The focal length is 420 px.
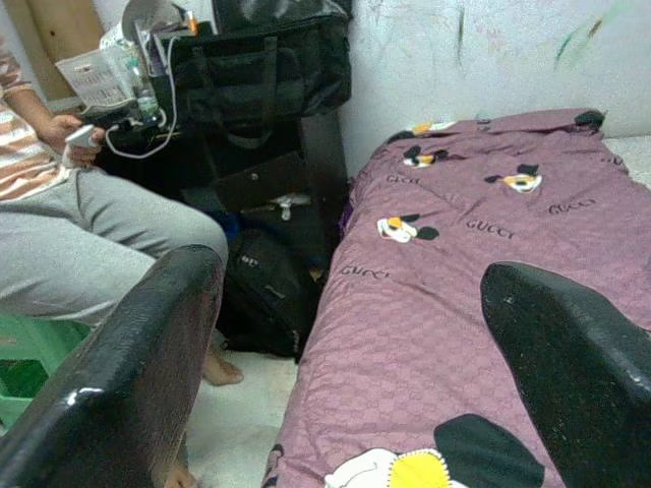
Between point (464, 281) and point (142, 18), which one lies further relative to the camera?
point (142, 18)

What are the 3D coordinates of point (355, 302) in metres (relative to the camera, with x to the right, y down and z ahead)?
(0.050, 0.100, 0.704)

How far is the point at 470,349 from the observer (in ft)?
1.853

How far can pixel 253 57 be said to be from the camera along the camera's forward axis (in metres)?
0.974

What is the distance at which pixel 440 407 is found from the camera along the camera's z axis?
493mm

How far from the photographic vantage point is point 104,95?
1.285 m

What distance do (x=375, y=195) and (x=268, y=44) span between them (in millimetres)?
434

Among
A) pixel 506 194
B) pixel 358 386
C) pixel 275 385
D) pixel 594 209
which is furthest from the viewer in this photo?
pixel 275 385

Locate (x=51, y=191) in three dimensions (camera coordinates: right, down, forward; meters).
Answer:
(-0.541, -0.102, 0.822)

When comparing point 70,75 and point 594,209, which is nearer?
point 594,209

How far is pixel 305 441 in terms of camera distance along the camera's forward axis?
1.612 ft

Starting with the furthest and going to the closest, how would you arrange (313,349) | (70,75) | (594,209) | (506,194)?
(70,75) → (506,194) → (594,209) → (313,349)

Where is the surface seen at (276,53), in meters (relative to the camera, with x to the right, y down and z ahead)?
(-0.114, -0.438, 0.955)

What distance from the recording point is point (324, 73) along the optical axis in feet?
3.259

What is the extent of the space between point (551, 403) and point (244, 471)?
996mm

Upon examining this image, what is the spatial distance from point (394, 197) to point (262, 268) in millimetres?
415

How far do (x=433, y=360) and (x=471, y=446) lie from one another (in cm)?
13.4

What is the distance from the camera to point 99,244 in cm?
76.6

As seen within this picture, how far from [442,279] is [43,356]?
31.69 inches

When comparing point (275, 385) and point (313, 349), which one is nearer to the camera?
point (313, 349)

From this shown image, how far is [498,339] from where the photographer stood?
9.5 centimetres

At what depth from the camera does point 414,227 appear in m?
0.884

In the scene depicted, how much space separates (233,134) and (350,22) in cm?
51.4
